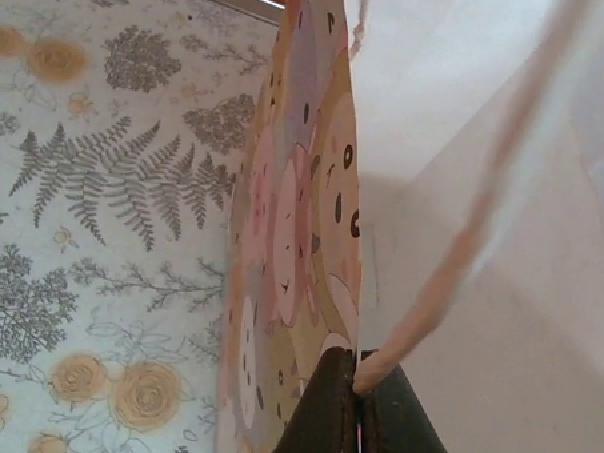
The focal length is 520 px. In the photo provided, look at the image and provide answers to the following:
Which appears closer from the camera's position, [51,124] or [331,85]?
[331,85]

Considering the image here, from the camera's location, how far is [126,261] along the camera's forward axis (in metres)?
0.356

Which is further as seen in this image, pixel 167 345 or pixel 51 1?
pixel 51 1

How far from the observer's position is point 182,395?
1.098 feet

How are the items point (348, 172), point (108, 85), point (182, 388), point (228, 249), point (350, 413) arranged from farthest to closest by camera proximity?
point (108, 85), point (228, 249), point (182, 388), point (348, 172), point (350, 413)

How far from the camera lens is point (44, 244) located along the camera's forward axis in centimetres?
34.8

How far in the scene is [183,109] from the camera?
0.405m

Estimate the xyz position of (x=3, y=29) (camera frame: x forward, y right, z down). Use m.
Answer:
(0.394, -0.221, -0.146)

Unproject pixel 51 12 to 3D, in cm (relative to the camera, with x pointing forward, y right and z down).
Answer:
(40.9, -19.4, -16.6)

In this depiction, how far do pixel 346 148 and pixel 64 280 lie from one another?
28.5cm

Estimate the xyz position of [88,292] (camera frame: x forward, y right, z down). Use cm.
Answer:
(34.4, -13.4, 4.1)

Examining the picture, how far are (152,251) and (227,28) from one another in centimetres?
20.5

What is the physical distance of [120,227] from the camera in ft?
1.190

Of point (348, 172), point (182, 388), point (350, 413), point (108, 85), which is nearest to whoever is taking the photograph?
point (350, 413)

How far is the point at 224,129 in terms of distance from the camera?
0.407 m

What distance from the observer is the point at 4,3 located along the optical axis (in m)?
0.402

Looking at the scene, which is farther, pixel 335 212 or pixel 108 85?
pixel 108 85

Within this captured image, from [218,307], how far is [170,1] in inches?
10.33

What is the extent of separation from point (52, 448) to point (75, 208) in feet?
0.478

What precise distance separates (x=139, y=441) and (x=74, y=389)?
49 mm

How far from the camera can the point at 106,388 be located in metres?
0.327

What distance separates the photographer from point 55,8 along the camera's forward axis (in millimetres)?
410

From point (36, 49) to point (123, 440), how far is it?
28.3 cm
